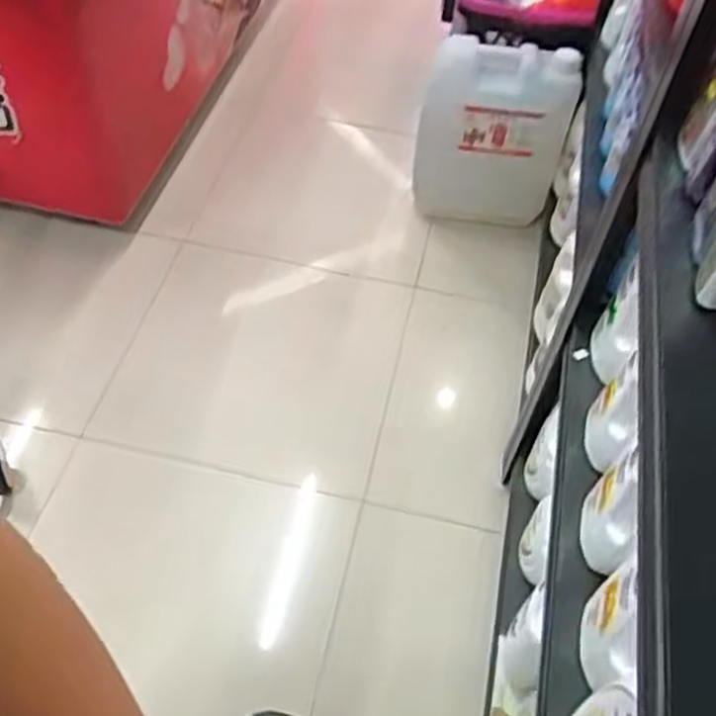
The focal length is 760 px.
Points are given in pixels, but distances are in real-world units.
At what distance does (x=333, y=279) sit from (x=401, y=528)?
741mm

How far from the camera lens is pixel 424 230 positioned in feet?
6.682

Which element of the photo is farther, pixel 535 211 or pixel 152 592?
pixel 535 211

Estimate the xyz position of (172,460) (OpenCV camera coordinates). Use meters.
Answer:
(-0.389, 0.215, 1.603)

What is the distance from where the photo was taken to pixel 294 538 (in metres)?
1.603

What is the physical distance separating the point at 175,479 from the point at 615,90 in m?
1.138

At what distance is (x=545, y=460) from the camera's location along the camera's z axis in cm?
134.2

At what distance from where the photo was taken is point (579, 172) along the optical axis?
5.473 ft

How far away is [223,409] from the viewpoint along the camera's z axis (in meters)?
2.223

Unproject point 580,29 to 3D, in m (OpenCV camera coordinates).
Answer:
(0.506, -0.750, 1.743)

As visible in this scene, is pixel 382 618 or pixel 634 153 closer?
pixel 634 153

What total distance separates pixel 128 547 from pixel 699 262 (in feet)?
4.371

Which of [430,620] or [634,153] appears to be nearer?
[634,153]

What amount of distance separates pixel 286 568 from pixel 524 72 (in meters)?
1.210

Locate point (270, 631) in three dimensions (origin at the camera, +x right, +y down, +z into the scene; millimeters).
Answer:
(-189, 590, 1648)

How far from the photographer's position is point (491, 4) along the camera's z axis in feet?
5.742

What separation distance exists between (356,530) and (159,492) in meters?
0.427

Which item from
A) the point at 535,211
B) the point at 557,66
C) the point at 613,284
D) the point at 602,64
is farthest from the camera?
the point at 535,211

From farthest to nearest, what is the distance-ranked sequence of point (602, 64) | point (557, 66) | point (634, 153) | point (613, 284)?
1. point (557, 66)
2. point (602, 64)
3. point (613, 284)
4. point (634, 153)

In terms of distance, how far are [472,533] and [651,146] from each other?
831 millimetres

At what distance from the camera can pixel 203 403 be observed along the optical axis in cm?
220.8

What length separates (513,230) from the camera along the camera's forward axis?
1.953 meters

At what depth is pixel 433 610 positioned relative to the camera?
5.049 ft
